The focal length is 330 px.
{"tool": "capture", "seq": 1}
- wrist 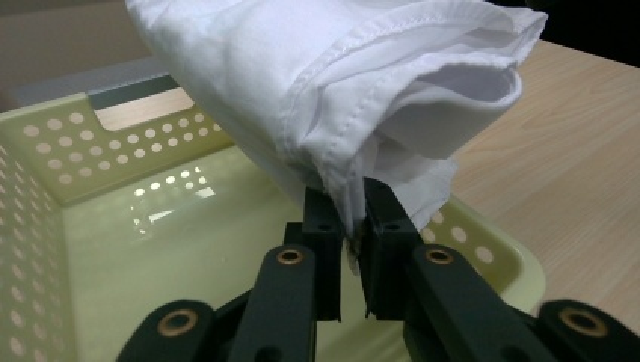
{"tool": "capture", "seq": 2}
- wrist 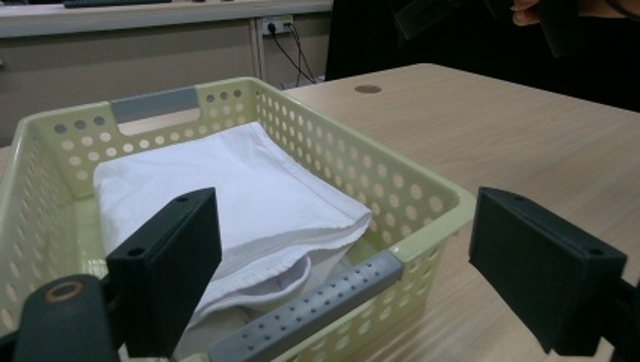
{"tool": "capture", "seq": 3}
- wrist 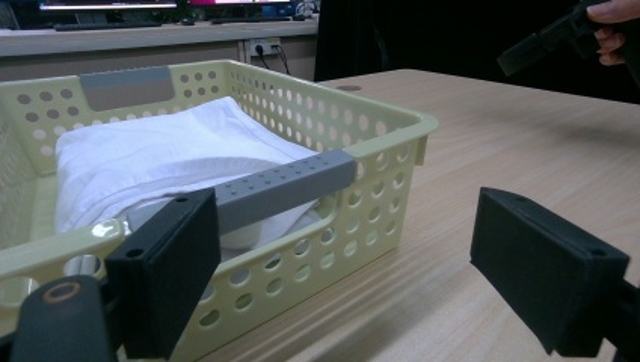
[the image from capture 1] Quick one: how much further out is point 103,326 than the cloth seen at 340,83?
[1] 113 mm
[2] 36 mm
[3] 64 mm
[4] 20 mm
1

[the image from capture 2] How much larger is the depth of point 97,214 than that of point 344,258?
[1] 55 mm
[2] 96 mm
1

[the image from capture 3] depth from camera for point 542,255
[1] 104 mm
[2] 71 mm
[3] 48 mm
2

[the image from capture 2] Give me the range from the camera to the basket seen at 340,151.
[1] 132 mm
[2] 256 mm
2

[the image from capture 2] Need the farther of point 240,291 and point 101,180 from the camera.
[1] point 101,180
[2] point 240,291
1

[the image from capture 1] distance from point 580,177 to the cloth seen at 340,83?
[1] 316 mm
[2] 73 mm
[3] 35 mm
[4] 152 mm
1

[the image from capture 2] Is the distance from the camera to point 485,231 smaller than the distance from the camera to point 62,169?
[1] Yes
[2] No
1

